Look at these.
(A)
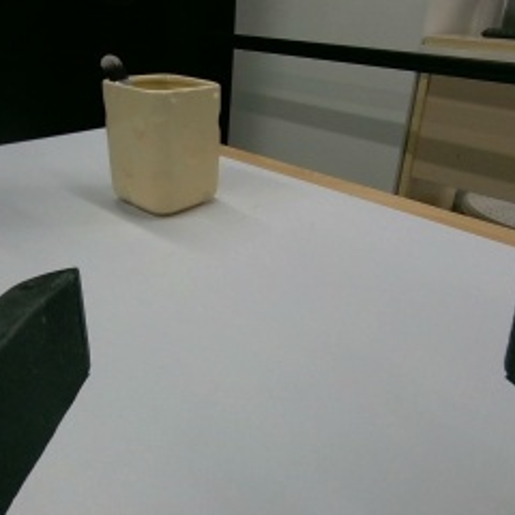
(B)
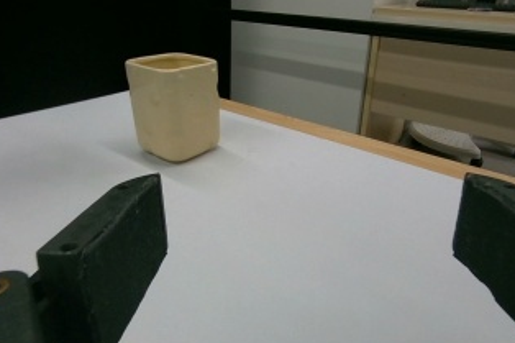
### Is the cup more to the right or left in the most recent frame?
left

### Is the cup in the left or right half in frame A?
left

